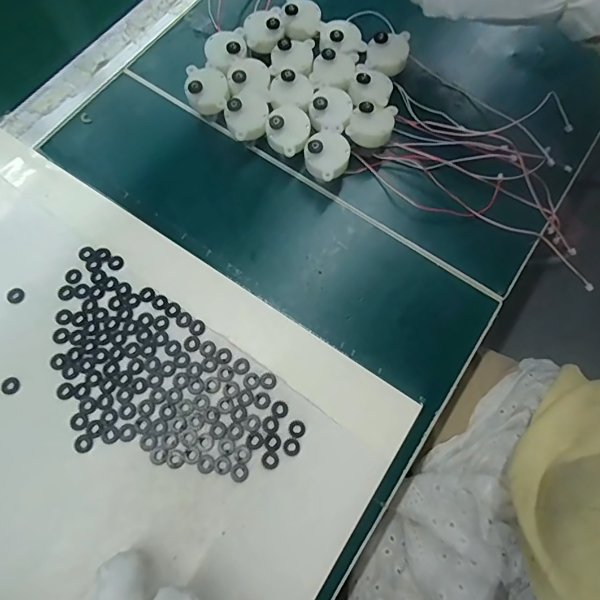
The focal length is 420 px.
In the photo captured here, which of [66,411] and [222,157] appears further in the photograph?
[222,157]

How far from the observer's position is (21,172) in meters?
0.31

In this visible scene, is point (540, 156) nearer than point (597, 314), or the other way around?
point (540, 156)

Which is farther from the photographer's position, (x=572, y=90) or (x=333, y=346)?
(x=572, y=90)

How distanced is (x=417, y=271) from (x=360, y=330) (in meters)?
0.06

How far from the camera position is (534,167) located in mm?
309

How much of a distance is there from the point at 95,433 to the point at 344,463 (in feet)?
0.50

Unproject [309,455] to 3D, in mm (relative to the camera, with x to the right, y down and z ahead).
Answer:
(6, 94, 254)

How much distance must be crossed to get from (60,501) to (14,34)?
0.92 m

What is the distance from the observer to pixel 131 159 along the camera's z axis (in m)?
0.32

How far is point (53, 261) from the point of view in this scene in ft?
0.95

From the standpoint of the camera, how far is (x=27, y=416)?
10.19 inches

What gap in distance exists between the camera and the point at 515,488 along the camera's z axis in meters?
0.29

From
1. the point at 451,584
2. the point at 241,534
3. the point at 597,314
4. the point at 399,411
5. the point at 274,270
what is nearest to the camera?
the point at 241,534

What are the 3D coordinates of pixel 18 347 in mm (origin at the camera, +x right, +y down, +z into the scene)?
(-183, 31, 271)

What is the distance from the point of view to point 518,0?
0.834 ft

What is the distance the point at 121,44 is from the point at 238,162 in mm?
155

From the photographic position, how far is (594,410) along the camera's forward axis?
36.2cm

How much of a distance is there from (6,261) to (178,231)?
118 mm

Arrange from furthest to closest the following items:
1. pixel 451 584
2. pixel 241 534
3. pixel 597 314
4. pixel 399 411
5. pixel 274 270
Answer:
pixel 597 314
pixel 451 584
pixel 274 270
pixel 399 411
pixel 241 534

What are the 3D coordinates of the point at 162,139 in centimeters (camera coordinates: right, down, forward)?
(-10.8, -12.6, 32.8)

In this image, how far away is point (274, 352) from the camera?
273 millimetres

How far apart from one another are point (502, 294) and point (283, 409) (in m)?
0.17
